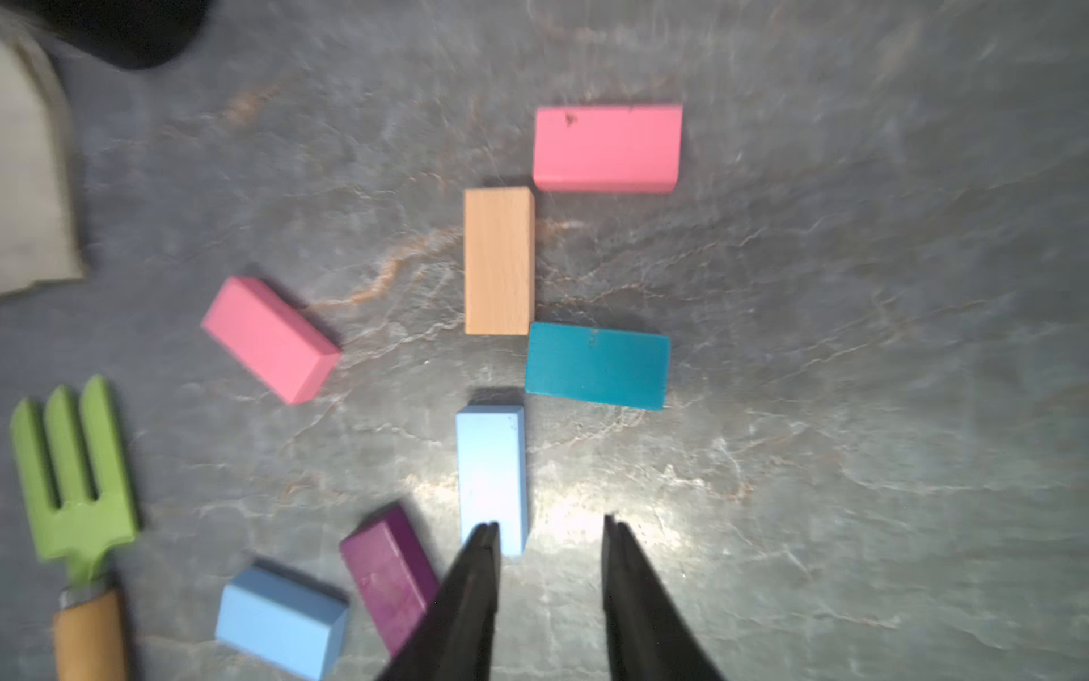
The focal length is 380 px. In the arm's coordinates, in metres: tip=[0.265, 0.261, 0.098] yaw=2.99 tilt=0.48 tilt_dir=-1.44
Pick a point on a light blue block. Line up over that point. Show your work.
Light blue block: at (281, 622)
Going straight down, the gripper lands at: (574, 448)
Offset right in the picture: about -0.144 m
Offset up in the picture: about -0.085 m
Picture right, in the arm's axes = (cos(yaw), sin(yaw)) = (cos(2.99), sin(2.99)) = (-0.989, 0.151)
Picture up, in the arm's axes = (-sin(yaw), cos(yaw)) = (-0.151, -0.989)
Move = offset right * picture right + offset up * picture up = -0.144 * (-0.989, 0.151) + (-0.085) * (-0.151, -0.989) = (0.155, 0.062) m
Goal = tip + move = (0.265, 0.261) + (0.155, 0.062) = (0.420, 0.323) m
Length of the move = sqrt(0.155^2 + 0.062^2) = 0.167 m
Lined up already (within 0.02 m)? 0.167 >= 0.02, so no
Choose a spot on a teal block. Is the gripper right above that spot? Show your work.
Teal block: at (591, 365)
Going straight down, the gripper lands at: (574, 448)
Offset right in the picture: about 0.008 m
Offset up in the picture: about 0.038 m
Picture right, in the arm's axes = (cos(yaw), sin(yaw)) = (cos(2.99), sin(2.99)) = (-0.989, 0.151)
Picture up, in the arm's axes = (-sin(yaw), cos(yaw)) = (-0.151, -0.989)
Move = offset right * picture right + offset up * picture up = 0.008 * (-0.989, 0.151) + 0.038 * (-0.151, -0.989) = (-0.014, -0.036) m
Goal = tip + move = (0.265, 0.261) + (-0.014, -0.036) = (0.251, 0.225) m
Length of the move = sqrt((-0.014)^2 + (-0.036)^2) = 0.039 m
Lined up (within 0.02 m)? 0.039 >= 0.02, so no
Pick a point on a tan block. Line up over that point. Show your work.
Tan block: at (497, 209)
Going straight down, the gripper lands at: (574, 448)
Offset right in the picture: about -0.034 m
Offset up in the picture: about 0.101 m
Picture right, in the arm's axes = (cos(yaw), sin(yaw)) = (cos(2.99), sin(2.99)) = (-0.989, 0.151)
Picture up, in the arm's axes = (-sin(yaw), cos(yaw)) = (-0.151, -0.989)
Move = offset right * picture right + offset up * picture up = -0.034 * (-0.989, 0.151) + 0.101 * (-0.151, -0.989) = (0.018, -0.105) m
Goal = tip + move = (0.265, 0.261) + (0.018, -0.105) = (0.283, 0.156) m
Length of the move = sqrt(0.018^2 + (-0.105)^2) = 0.107 m
Lined up already (within 0.02 m)? 0.107 >= 0.02, so no
